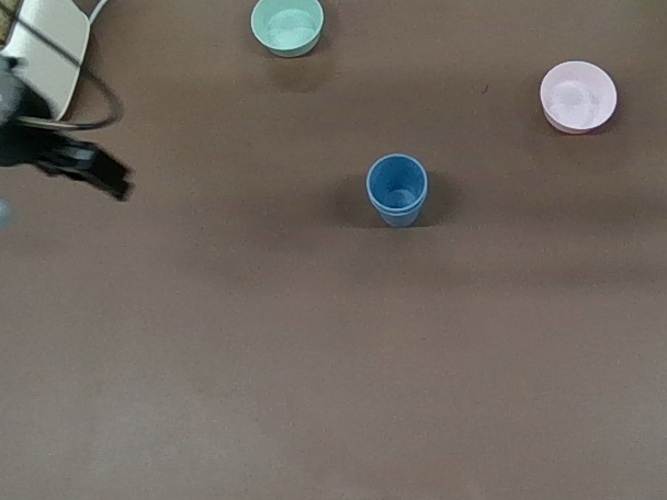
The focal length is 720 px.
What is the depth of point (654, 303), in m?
1.066
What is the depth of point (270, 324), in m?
1.073
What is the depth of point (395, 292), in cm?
108.2
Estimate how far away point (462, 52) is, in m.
1.228
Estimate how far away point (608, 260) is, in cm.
109.1
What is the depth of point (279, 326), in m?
1.070
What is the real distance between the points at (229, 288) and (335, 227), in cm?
18.4
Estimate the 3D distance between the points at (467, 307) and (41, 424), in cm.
63.2
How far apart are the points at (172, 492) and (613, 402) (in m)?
0.624
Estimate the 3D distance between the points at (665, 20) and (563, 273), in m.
0.491
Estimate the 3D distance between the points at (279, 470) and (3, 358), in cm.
44.2
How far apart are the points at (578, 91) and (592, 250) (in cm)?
26.9
